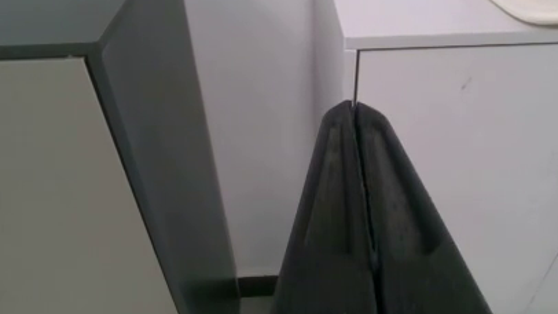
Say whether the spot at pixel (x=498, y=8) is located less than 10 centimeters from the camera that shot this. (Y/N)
N.
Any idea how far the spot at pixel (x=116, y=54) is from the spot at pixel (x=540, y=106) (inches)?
I get 9.0 inches.
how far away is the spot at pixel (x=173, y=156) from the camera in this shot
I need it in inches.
13.6 inches.
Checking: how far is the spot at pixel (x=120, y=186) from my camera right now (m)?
Estimated at 0.273 meters.
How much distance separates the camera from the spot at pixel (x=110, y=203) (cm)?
It's 28.1 centimeters away.
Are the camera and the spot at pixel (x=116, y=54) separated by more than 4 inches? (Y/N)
Y.
